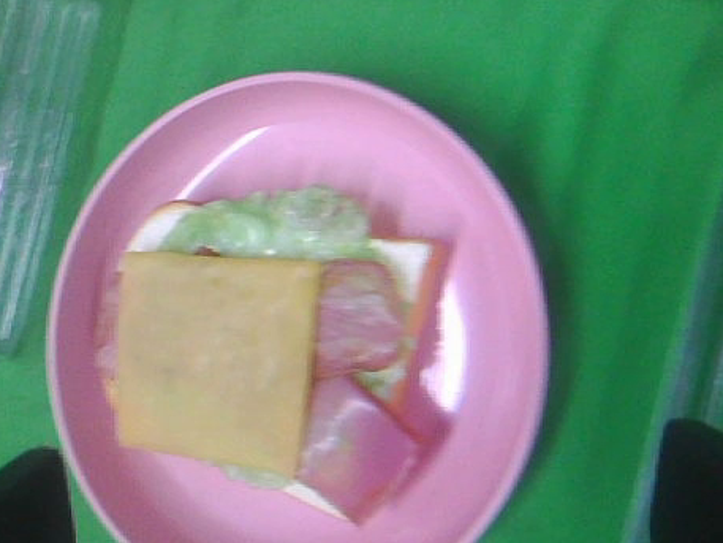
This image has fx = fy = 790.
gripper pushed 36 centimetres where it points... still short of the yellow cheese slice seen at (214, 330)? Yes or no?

no

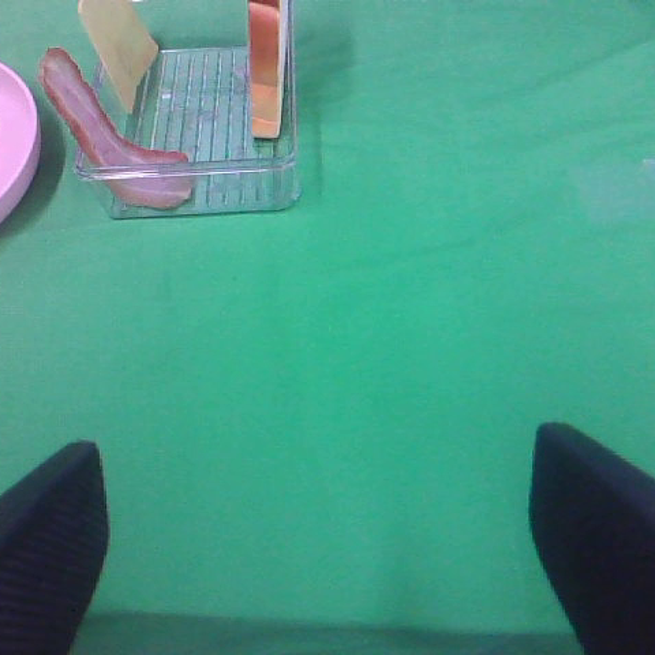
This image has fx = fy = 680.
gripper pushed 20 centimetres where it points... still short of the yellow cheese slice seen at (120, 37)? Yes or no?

yes

